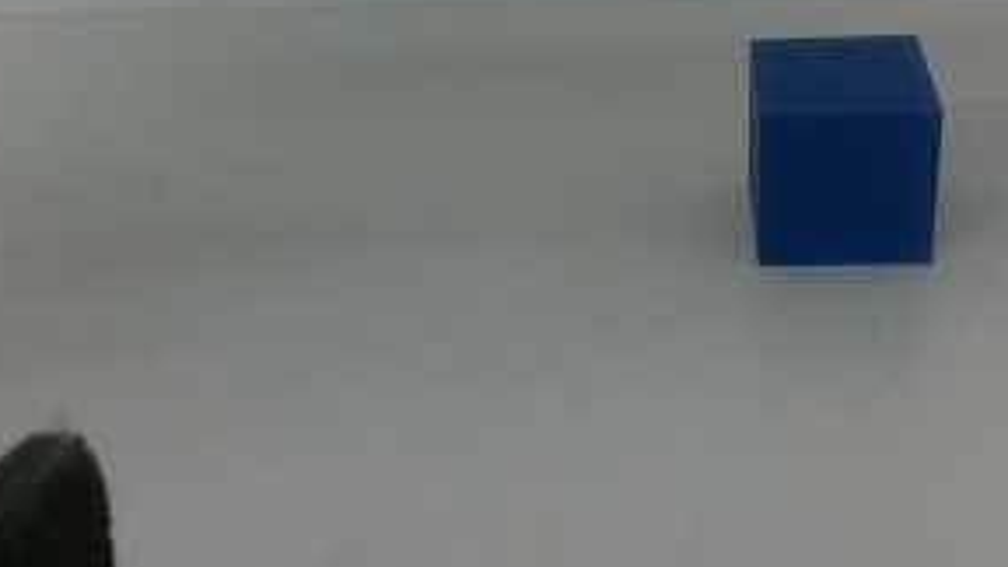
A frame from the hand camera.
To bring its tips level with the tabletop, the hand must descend 168 millimetres.
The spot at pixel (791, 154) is 40 millimetres above the tabletop.
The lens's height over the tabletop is 252 millimetres.
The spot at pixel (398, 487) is 0 millimetres above the tabletop.
